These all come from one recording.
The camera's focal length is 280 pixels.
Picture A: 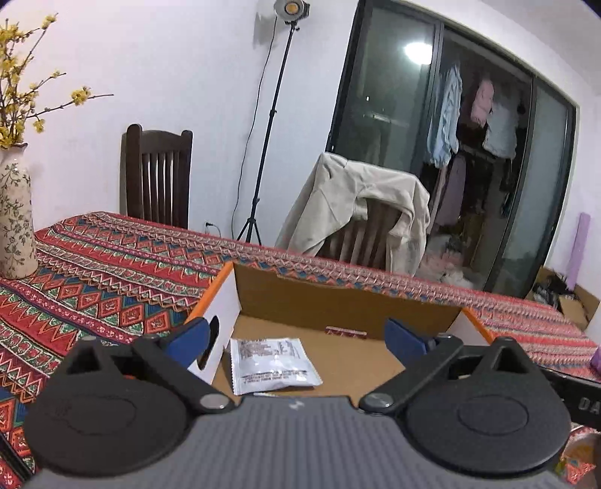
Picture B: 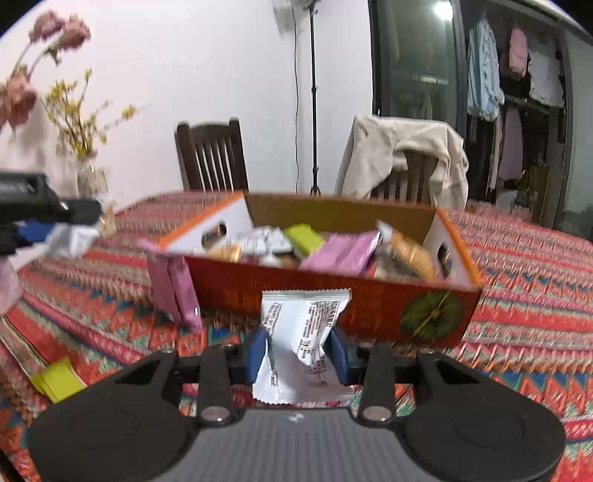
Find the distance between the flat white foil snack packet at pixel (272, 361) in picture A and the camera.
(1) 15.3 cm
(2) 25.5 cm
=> 2
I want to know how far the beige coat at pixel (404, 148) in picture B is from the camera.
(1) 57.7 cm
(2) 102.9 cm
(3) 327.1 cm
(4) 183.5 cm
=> 2
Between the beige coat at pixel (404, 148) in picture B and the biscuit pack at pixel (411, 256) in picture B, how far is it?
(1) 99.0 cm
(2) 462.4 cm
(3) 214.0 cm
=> 1
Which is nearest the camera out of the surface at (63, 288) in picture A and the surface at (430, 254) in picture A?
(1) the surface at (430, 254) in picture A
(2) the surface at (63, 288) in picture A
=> 2
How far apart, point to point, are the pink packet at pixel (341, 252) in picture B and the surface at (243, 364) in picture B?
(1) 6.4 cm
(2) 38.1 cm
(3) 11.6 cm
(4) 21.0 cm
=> 4
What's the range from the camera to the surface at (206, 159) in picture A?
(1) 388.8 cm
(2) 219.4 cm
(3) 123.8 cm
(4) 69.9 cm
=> 3
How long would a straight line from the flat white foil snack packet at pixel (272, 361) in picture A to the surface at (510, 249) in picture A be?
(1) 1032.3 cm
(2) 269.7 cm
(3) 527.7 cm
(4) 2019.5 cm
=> 2
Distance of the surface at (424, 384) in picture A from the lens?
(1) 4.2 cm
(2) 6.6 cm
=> 2
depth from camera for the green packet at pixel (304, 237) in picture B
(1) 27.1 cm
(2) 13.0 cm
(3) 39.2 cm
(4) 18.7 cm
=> 3
